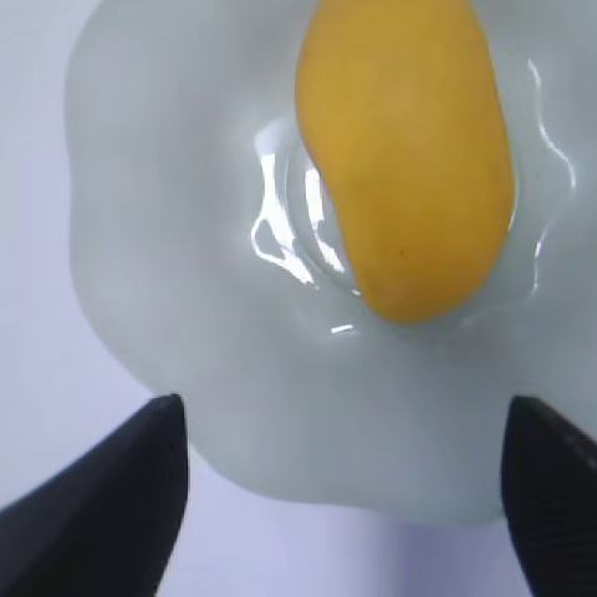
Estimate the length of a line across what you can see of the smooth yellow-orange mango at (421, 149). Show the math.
Actual span: about 6.2 cm
Edges: (320, 171), (505, 132)
Span in pixels = sqrt((505 - 320)^2 + (171 - 132)^2) = 189 px
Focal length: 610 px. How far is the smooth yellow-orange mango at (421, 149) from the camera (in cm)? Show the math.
Distance from the camera = focal length * actual span / span in pixels = 610 * 6.2 / 189 = 20.0 cm
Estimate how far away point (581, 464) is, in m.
0.090
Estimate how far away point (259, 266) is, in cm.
23.7
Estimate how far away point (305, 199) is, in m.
0.242
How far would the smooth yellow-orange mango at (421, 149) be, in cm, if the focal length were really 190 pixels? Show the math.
Distance from the camera = focal length * actual span / span in pixels = 190 * 6.2 / 189 = 6.2 cm
